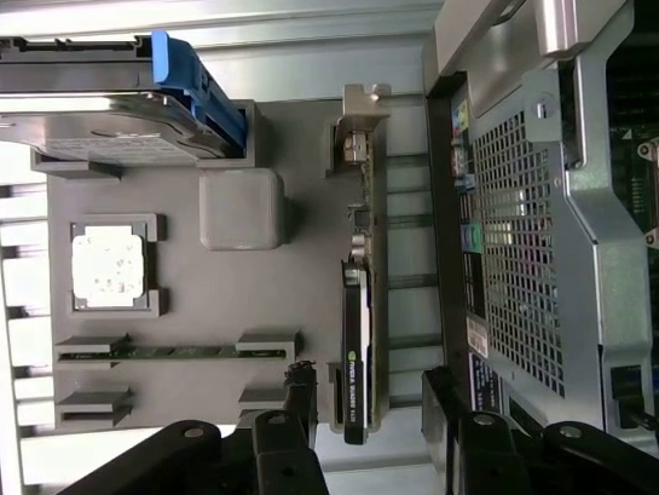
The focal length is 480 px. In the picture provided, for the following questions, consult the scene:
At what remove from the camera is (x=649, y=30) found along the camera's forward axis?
26.9cm

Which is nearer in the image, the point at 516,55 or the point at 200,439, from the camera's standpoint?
the point at 200,439

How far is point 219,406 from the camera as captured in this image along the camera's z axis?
0.314 m

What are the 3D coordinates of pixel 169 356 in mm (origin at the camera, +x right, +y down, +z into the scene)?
(-97, 66, 293)

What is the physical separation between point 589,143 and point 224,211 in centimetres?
12.8

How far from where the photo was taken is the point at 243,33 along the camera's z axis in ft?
1.022

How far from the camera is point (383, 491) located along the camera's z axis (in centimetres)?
32.0

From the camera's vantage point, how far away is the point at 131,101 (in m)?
0.163

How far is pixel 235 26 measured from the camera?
311 millimetres

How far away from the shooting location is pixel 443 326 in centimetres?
29.9

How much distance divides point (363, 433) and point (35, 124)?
0.198 meters

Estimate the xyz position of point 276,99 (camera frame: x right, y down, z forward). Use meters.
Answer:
(-0.035, -0.097, 0.312)

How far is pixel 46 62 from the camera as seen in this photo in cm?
15.8

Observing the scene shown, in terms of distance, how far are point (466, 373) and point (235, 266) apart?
162 millimetres

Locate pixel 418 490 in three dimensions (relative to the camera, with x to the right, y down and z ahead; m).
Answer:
(0.060, 0.164, 0.319)

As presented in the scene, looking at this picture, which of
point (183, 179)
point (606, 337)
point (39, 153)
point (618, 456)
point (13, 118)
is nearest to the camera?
point (618, 456)

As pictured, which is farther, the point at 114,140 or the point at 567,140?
the point at 114,140

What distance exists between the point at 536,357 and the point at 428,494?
0.174 metres

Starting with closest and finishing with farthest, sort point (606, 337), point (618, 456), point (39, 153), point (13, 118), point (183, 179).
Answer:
point (618, 456), point (606, 337), point (13, 118), point (39, 153), point (183, 179)

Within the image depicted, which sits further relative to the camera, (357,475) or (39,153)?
(357,475)

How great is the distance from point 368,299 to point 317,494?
159 mm

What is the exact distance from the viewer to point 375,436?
0.319 metres

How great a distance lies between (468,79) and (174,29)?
19.4 centimetres
